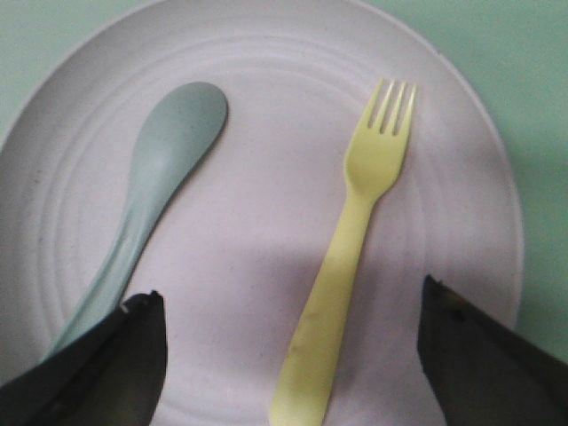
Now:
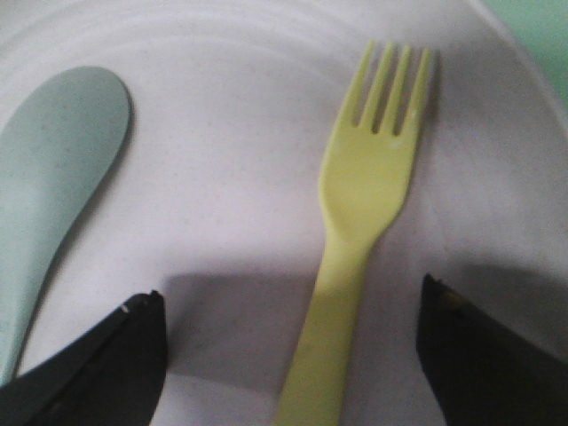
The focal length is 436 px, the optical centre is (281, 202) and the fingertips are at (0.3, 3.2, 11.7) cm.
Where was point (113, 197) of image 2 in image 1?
[210, 163]
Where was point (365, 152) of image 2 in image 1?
[374, 143]
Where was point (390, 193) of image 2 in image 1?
[389, 168]
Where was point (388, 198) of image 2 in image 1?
[387, 171]
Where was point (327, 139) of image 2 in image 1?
[352, 134]
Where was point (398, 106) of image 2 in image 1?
[397, 118]
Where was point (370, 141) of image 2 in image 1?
[378, 137]
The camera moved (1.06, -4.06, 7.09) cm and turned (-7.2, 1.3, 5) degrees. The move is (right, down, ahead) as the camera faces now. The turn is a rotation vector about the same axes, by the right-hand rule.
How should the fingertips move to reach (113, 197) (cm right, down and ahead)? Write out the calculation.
In image 1: (210, 163)
Lens distortion: small
With the camera's turn undone = (210, 163) rotated by (7.2, -1.3, -5) degrees = (193, 114)
Parallax in y = 114 - 197 = -83 px
Pixels from centre = 114 - 202 = -88 px
Depth = (focal length * move down - pixels from centre * move ahead) / parallax = (436 * (-4.06) - (-88) * 7.09) / (-83) = (-1770.16 - (-623.92)) / (-83) = -1146.24 / (-83) = 13.8 cm
Right of the camera = (x - centre x) * depth / focal length = (113 - 281) * 13.8 / 436 = -5.3 cm
Down from the camera = (y - centre y) * depth / focal length = (197 - 202) * 13.8 / 436 = -0.2 cm
From the fingertips = (right, down, depth) - fingertips = (-5.3, -0.2, 13.8) - (0.3, 3.2, 11.7) = (-5.6, -3.4, 2.1) cm
Would closing now pinch that exact spot? no
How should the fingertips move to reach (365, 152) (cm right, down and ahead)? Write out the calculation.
In image 1: (374, 143)
Lens distortion: small
With the camera's turn undone = (374, 143) rotated by (7.2, -1.3, -5) degrees = (358, 79)
Parallax in y = 79 - 152 = -73 px
Pixels from centre = 79 - 202 = -123 px
Depth = (focal length * move down - pixels from centre * move ahead) / parallax = (436 * (-4.06) - (-123) * 7.09) / (-73) = (-1770.16 - (-872.07)) / (-73) = -898.09 / (-73) = 12.3 cm
Right of the camera = (x - centre x) * depth / focal length = (365 - 281) * 12.3 / 436 = 2.4 cm
Down from the camera = (y - centre y) * depth / focal length = (152 - 202) * 12.3 / 436 = -1.4 cm
From the fingertips = (right, down, depth) - fingertips = (2.4, -1.4, 12.3) - (0.3, 3.2, 11.7) = (2.1, -4.6, 0.6) cm
Would closing now pinch that exact spot? no
